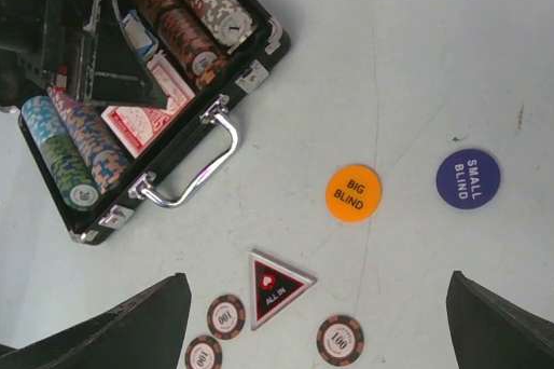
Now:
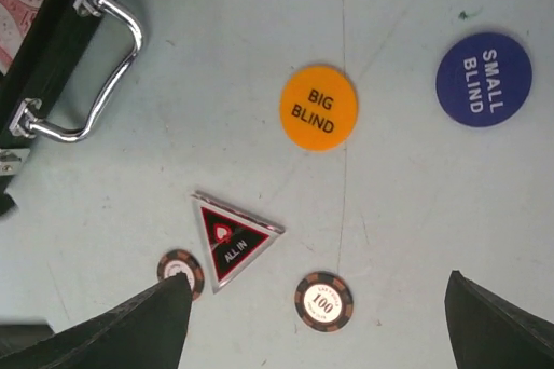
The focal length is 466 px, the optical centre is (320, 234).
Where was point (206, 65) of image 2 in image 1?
[278, 162]
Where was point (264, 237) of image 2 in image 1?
[300, 285]
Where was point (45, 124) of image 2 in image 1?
[154, 191]
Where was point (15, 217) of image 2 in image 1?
[103, 264]
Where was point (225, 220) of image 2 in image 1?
[272, 271]
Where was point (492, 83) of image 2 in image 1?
[473, 180]
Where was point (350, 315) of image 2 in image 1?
[361, 352]
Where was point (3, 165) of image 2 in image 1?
[113, 217]
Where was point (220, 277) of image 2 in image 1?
[258, 318]
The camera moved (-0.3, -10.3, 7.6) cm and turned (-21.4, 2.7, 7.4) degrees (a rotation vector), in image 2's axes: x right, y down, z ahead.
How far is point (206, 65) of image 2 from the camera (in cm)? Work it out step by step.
Same point in image 1: (278, 162)
Lens distortion: small
With the camera's turn undone = (278, 162) rotated by (21.4, -2.7, -7.4) degrees = (225, -29)
Shift in y = -29 − 65 = -94 px
Pixels from centre = -29 − 234 = -263 px
Depth = (focal length × move down − pixels from centre × move ahead) / shift = (466 × (-10.3) − (-263) × 7.6) / (-94) = (-4799.8 − (-1998.8)) / (-94) = -2801 / (-94) = 29.8 cm
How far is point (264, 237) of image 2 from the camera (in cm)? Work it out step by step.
Same point in image 1: (300, 285)
Lens distortion: small
With the camera's turn undone = (300, 285) rotated by (21.4, -2.7, -7.4) degrees = (272, 112)
Shift in y = 112 − 237 = -125 px
Pixels from centre = 112 − 234 = -122 px
Depth = (focal length × move down − pixels from centre × move ahead) / shift = (466 × (-10.3) − (-122) × 7.6) / (-125) = (-4799.8 − (-927.2)) / (-125) = -3872.6 / (-125) = 31.0 cm
